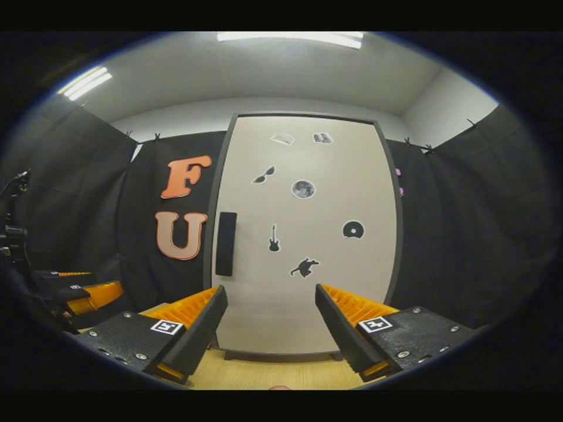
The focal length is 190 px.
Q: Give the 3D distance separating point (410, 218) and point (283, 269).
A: 41.0 in.
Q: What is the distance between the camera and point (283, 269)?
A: 13.2 in.
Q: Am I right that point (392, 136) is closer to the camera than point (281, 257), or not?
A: No.
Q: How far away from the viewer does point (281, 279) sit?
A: 13.1 in.
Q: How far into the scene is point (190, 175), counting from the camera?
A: 36.7 in.
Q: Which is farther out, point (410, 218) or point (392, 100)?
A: Point (392, 100).
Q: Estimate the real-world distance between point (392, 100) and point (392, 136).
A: 25.0 in.
